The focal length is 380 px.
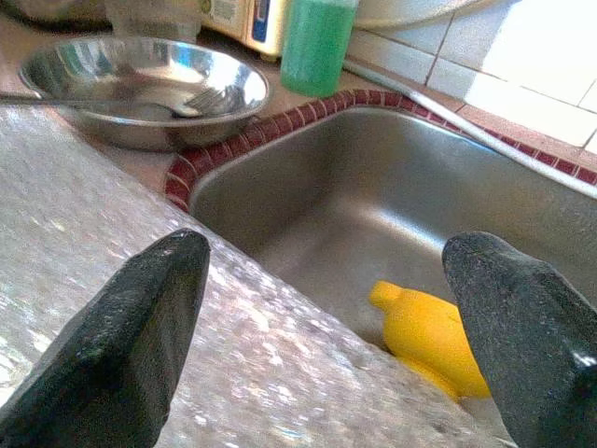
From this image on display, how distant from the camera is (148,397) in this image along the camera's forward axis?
6.6cm

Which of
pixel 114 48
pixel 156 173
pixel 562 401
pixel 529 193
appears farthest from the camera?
pixel 529 193

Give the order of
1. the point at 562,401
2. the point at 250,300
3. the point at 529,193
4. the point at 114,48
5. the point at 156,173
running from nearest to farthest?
the point at 562,401
the point at 250,300
the point at 156,173
the point at 114,48
the point at 529,193

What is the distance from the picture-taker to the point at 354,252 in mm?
427

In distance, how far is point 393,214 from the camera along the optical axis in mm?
459

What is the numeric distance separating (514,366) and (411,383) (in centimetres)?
5.9

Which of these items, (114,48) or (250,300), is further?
(114,48)

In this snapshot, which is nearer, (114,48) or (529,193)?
(114,48)

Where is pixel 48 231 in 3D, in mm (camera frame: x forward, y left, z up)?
(152, 102, -5)

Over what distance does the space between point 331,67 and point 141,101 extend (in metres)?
0.176

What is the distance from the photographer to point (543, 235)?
381 millimetres

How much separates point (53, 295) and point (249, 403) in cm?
7.8

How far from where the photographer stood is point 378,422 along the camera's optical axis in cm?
11.2

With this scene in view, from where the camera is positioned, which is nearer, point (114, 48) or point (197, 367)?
point (197, 367)

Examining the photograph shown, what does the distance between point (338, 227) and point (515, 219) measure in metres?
0.188

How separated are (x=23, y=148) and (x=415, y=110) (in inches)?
14.18

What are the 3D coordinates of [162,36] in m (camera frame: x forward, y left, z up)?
(0.386, 0.140, 0.190)

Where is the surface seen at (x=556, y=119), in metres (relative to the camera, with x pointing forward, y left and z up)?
(0.413, -0.287, 0.113)

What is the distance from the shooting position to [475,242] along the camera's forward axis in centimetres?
9.1

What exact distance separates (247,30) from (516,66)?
297mm

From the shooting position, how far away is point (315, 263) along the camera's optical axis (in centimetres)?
40.2

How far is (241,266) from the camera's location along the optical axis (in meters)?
0.155

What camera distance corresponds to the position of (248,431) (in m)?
0.105
